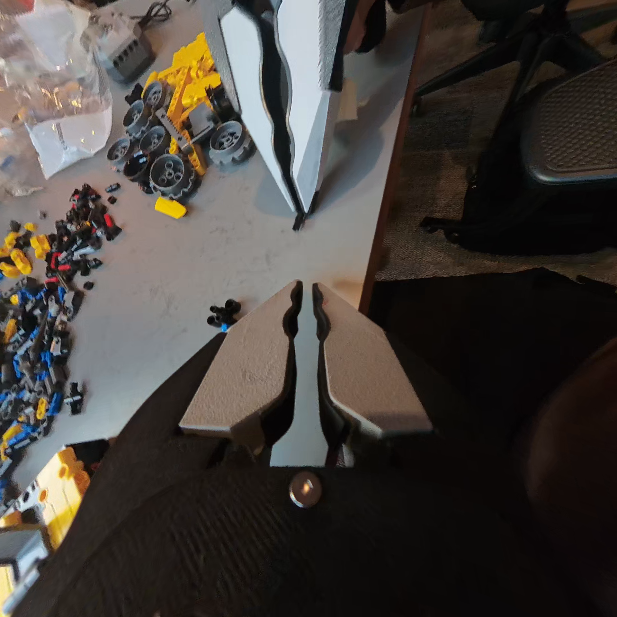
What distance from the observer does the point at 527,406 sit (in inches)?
7.06

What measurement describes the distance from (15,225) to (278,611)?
1.466 ft

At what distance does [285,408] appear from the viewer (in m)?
0.07

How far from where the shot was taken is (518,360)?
0.19 m

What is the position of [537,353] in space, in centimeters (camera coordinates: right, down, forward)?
(16.6, 3.3, 18.7)

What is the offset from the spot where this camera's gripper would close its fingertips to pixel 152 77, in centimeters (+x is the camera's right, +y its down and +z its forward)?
(-17.5, -24.4, 13.9)

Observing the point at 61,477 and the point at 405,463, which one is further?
the point at 61,477

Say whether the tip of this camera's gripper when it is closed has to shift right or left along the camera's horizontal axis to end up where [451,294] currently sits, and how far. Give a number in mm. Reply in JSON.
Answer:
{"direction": "right", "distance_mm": 127}

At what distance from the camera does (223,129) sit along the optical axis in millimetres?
216

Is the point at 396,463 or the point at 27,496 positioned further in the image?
the point at 27,496

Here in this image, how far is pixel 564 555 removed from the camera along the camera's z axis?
11.4 centimetres

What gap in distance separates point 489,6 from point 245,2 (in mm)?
709

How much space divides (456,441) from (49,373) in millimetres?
282

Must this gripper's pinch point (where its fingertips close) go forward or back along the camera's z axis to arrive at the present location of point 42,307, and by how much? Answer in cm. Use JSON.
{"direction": "forward", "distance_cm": 8.4}

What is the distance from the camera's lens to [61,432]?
193 millimetres

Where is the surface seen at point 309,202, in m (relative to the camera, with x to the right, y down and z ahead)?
(0.001, -0.070, 0.169)

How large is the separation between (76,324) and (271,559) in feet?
0.87

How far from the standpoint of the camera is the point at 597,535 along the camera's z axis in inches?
4.02

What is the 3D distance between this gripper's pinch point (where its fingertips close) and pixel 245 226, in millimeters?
79

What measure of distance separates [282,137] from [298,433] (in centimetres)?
17.4

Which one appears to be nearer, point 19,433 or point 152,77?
point 19,433

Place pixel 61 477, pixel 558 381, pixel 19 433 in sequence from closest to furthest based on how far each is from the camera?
pixel 61 477 → pixel 558 381 → pixel 19 433

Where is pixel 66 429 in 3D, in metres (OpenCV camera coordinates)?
(-0.181, 0.090, 0.193)

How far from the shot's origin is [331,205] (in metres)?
0.17

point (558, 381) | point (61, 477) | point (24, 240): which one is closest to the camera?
point (61, 477)

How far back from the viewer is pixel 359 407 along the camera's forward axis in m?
0.07

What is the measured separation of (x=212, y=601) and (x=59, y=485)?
16.6cm
